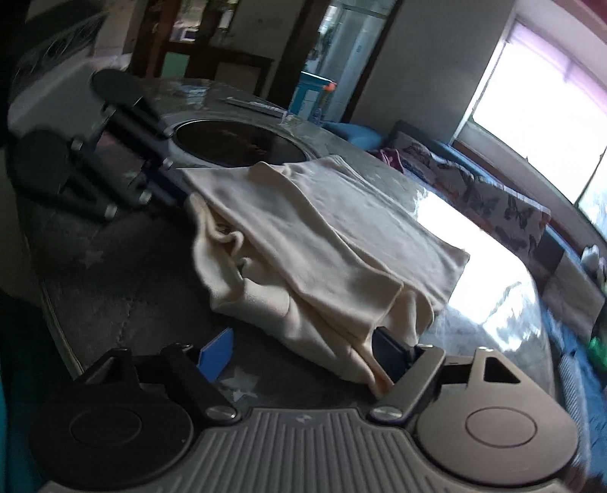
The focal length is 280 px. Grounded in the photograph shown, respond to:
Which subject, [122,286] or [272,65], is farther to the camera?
[272,65]

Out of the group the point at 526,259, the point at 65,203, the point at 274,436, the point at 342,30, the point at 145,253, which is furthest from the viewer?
the point at 342,30

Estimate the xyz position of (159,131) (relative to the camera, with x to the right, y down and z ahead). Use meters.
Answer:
(-0.120, -0.109, 0.192)

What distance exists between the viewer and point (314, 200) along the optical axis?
1.066 feet

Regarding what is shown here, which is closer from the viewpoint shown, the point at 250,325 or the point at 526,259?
the point at 250,325

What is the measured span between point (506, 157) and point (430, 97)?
0.94 metres

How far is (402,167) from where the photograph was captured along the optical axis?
1471mm

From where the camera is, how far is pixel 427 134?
65.75 inches

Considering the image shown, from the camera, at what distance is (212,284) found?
172mm

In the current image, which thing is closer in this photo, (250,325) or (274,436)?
(274,436)

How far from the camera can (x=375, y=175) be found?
0.52m

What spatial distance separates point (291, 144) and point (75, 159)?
40.4 cm

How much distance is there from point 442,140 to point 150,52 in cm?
371.8

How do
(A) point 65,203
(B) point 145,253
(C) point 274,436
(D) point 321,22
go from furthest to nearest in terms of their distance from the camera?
1. (D) point 321,22
2. (B) point 145,253
3. (A) point 65,203
4. (C) point 274,436

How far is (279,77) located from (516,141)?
2.16 meters

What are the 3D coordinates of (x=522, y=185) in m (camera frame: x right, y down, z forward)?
(1.883, -0.676, 1.817)

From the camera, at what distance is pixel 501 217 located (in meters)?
1.43

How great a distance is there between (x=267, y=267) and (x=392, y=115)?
6.459 feet

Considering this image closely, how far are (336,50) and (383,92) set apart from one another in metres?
2.08

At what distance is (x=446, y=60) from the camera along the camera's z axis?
53.35 inches

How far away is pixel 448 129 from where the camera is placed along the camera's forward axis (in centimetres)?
158.8

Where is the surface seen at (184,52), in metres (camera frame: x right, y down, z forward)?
(-1.154, -2.022, 1.943)

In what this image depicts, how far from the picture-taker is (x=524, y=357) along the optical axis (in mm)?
254
